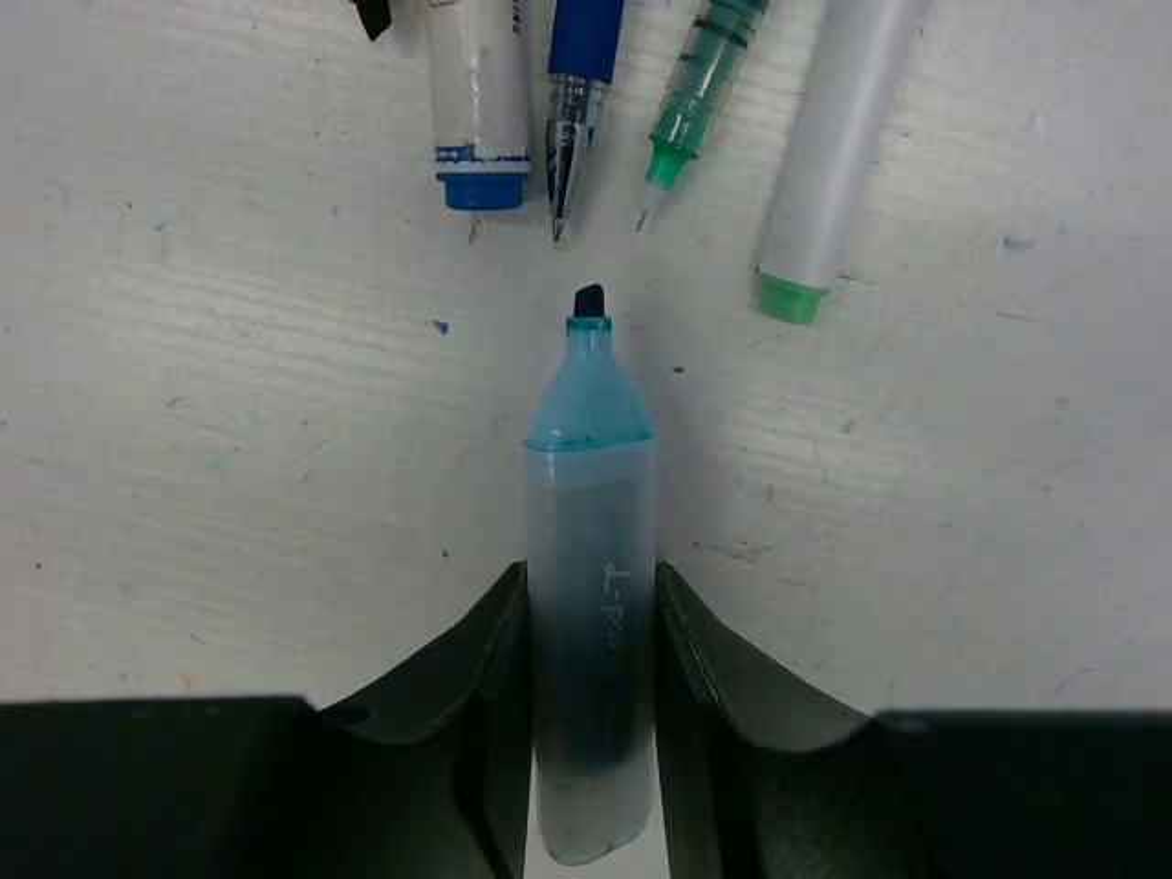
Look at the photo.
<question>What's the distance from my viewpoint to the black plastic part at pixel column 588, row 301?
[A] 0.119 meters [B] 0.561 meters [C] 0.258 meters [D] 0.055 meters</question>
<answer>A</answer>
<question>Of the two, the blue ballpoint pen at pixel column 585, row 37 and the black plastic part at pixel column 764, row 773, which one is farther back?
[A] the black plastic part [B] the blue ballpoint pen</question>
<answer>B</answer>
